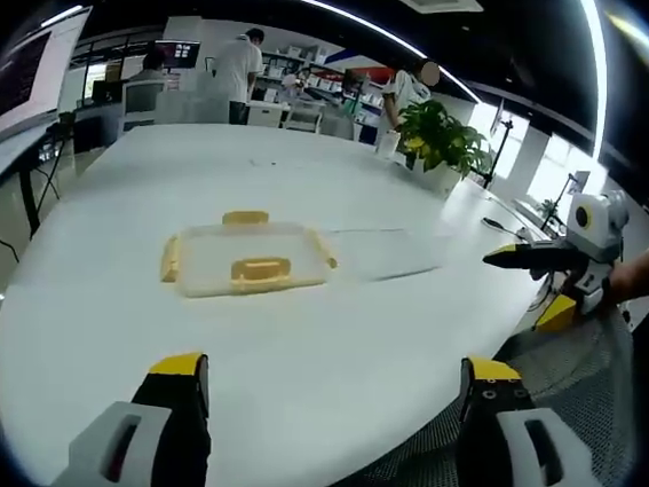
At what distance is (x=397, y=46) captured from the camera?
4.052m

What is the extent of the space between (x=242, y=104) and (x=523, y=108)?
595.9 centimetres

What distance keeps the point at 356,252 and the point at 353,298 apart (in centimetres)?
9.4

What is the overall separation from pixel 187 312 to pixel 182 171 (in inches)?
14.51

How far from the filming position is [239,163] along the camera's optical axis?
538 millimetres

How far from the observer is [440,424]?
0.499 ft

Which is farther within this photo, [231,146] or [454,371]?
[231,146]

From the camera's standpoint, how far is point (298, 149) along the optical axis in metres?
0.787

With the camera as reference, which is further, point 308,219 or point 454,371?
point 308,219

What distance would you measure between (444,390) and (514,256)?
18.1 centimetres

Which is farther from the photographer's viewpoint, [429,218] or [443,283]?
[429,218]

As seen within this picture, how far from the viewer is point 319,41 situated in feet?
14.577

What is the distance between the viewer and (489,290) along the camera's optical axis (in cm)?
35.7

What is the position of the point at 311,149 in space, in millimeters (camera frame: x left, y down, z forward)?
(48, -338, 830)

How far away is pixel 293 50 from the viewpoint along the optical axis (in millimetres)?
4487

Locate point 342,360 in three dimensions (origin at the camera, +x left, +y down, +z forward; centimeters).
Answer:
(-1.5, 10.3, 19.7)

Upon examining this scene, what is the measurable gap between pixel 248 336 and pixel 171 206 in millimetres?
255

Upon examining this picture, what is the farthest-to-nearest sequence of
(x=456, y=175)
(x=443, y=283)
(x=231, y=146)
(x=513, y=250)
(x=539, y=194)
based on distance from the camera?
(x=539, y=194) > (x=456, y=175) > (x=231, y=146) > (x=443, y=283) > (x=513, y=250)

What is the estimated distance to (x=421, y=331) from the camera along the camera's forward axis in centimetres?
24.6

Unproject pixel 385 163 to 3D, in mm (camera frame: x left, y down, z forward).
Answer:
(-261, -350, 995)

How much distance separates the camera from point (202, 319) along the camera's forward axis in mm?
192

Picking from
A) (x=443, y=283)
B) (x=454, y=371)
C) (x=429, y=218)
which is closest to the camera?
(x=454, y=371)

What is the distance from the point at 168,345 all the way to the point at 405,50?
6.372 metres
